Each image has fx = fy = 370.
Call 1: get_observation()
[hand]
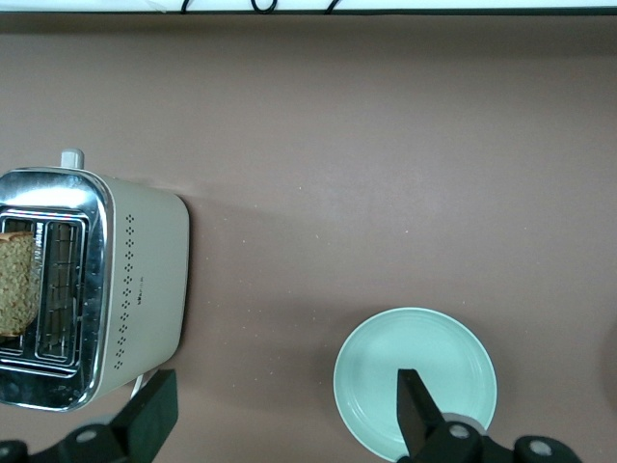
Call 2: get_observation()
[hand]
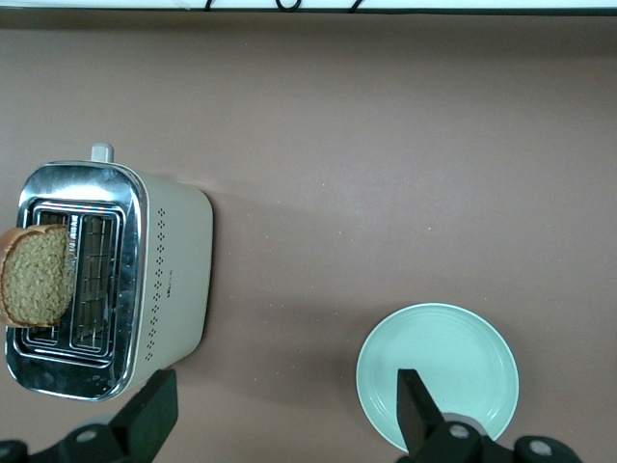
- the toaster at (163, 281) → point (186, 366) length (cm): 20.1
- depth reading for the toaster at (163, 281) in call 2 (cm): 41.9
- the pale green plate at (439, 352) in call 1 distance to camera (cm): 47.6
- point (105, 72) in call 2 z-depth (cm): 59.1
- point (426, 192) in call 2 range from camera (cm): 50.1
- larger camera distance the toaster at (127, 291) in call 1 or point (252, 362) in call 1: point (252, 362) in call 1
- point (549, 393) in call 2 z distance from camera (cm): 46.9
